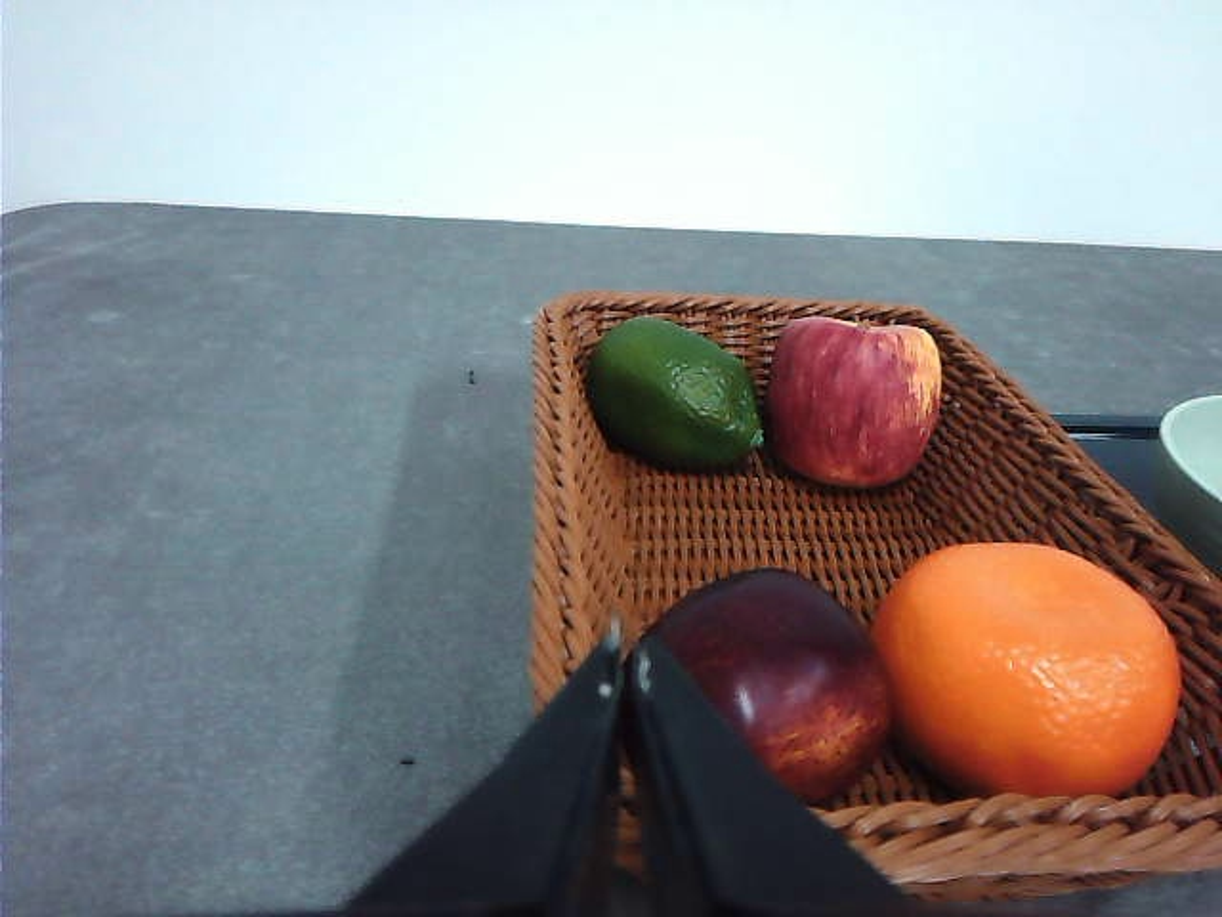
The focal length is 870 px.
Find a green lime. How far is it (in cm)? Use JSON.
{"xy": [673, 396], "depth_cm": 35.3}
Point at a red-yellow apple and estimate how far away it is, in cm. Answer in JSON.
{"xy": [854, 390], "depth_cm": 33.8}
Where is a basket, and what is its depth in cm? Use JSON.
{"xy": [631, 533], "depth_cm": 34.0}
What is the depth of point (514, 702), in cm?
27.9
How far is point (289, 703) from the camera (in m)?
0.272
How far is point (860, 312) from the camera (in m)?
0.422
